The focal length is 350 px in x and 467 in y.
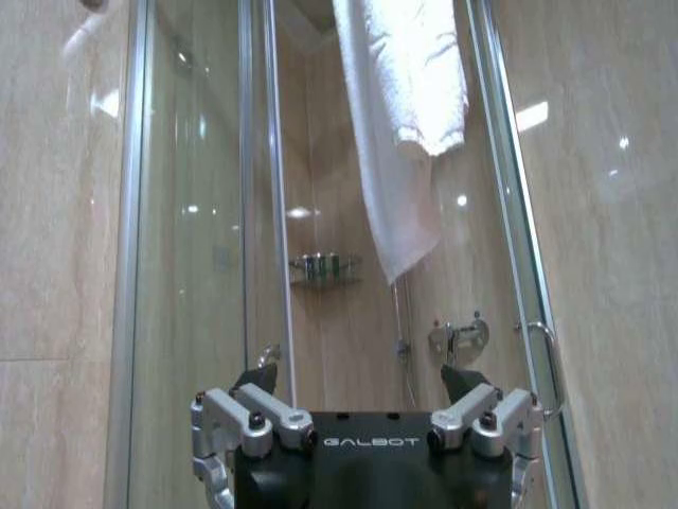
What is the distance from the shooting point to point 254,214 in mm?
650

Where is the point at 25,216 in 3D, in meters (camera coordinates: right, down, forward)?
(-0.614, -0.060, 0.663)

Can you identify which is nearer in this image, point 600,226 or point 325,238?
point 600,226

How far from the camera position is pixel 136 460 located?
686 mm

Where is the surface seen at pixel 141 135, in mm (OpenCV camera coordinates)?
(-508, -233, 865)

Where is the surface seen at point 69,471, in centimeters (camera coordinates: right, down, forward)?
(-51.7, 30.3, 64.5)

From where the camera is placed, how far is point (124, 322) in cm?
75.3

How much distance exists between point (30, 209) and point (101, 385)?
0.296 metres

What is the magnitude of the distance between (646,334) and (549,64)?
68.8 centimetres

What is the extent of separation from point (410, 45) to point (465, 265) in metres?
0.774

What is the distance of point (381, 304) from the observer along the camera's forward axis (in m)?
1.303

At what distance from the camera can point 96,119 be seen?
810mm

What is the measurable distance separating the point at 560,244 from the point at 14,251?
1343 mm

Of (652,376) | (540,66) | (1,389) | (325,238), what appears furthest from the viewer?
(325,238)

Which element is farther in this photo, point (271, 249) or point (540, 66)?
point (540, 66)

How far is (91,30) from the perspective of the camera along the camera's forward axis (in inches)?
33.01

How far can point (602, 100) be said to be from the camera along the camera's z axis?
1041mm

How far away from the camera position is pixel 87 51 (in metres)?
0.820

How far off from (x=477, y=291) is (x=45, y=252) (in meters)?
1.143

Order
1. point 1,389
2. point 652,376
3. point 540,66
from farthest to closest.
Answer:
1. point 540,66
2. point 652,376
3. point 1,389

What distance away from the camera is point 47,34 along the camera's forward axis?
2.477 ft

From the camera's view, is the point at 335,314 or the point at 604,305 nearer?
the point at 604,305
